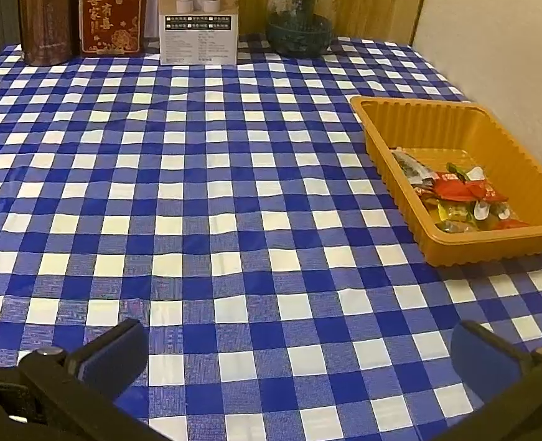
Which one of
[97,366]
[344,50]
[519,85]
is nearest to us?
[97,366]

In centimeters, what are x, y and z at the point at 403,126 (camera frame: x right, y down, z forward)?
(17.9, -12.8, 60.4)

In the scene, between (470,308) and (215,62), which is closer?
(470,308)

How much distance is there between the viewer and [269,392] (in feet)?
1.10

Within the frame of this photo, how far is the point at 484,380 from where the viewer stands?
0.359 ft

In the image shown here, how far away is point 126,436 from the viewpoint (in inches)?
2.59

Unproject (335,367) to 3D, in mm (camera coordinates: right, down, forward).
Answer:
(51, 118, 358)

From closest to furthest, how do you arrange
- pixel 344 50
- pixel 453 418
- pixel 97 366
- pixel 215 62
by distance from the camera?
pixel 97 366
pixel 453 418
pixel 215 62
pixel 344 50

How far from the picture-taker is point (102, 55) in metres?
0.77

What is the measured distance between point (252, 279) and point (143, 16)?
56.5cm

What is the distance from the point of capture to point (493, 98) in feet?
2.33

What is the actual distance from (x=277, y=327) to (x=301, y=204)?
168 millimetres

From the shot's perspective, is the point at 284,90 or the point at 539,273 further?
the point at 284,90

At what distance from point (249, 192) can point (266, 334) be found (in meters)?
0.19

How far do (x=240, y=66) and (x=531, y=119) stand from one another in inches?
19.42

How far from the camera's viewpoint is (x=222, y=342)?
36.8 cm

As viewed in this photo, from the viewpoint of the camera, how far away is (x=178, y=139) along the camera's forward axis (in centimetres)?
59.1

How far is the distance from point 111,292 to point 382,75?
2.078ft

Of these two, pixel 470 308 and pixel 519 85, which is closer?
pixel 470 308

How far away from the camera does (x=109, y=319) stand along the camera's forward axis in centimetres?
37.1

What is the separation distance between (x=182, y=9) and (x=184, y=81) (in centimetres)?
12.5

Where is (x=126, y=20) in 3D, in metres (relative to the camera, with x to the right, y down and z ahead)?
(-0.256, -0.344, 0.727)

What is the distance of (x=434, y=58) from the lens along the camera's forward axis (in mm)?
884
